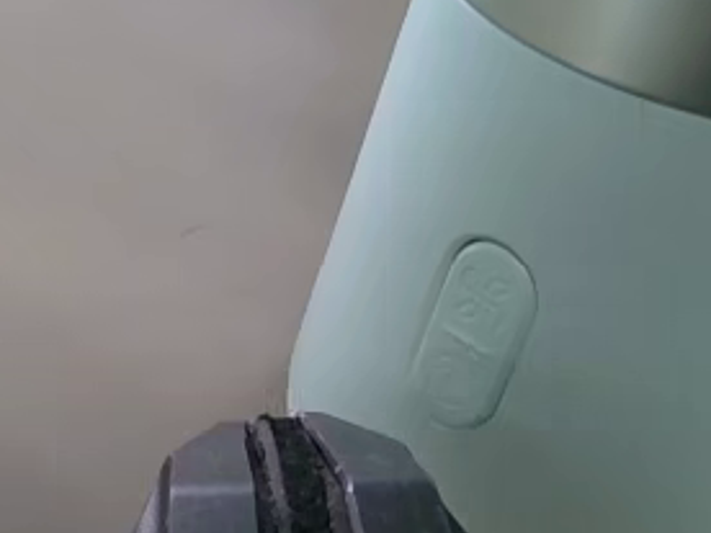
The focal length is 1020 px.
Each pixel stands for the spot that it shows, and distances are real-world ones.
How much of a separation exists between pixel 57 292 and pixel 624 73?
0.320 ft

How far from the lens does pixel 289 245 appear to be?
0.18m

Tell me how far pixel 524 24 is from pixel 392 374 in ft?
0.13

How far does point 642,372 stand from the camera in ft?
0.34

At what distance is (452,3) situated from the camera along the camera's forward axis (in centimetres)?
11.0

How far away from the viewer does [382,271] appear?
0.384ft

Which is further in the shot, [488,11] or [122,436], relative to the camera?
[122,436]

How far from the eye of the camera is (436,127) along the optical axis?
0.363ft

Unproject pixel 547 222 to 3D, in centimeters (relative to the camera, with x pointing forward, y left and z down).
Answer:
(10.3, -1.8, -0.4)

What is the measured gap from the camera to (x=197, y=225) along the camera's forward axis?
0.18 metres

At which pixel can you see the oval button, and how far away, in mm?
(475, 330), 109 mm

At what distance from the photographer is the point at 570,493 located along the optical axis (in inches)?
4.34

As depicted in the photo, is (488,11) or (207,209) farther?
(207,209)

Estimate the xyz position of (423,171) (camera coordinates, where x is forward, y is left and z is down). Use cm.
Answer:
(11.2, -0.7, -1.0)

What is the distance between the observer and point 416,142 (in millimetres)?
113

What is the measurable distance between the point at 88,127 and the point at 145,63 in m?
0.03

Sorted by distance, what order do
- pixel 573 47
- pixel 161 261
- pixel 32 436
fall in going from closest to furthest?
pixel 573 47
pixel 32 436
pixel 161 261

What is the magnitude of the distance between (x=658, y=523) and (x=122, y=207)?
11.1cm
